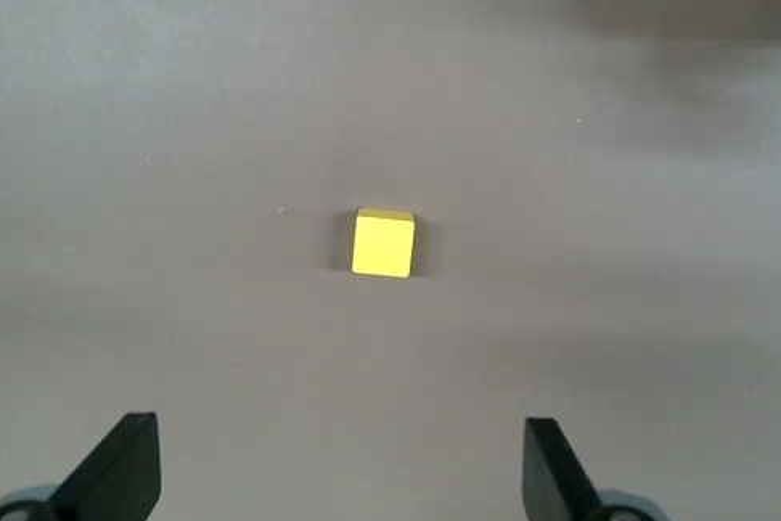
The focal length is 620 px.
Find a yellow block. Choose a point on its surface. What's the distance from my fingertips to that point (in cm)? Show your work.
Where the fingertips would meet: at (347, 433), depth ≈ 16.4 cm
Yellow block: at (384, 243), depth ≈ 53.6 cm
Forward = object depth − fingertip depth = 53.6 − 16.4 = 37.2 cm
Right of the fingertips ≈ 0.8 cm
Down from the fingertips ≈ -2.8 cm
Straight-line distance = √(forward² + right² + down²) = √(37.2² + 0.8² + (-2.8)²) = 37.3 cm
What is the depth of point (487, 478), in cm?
61.8
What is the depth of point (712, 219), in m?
0.577
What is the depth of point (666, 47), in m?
0.555
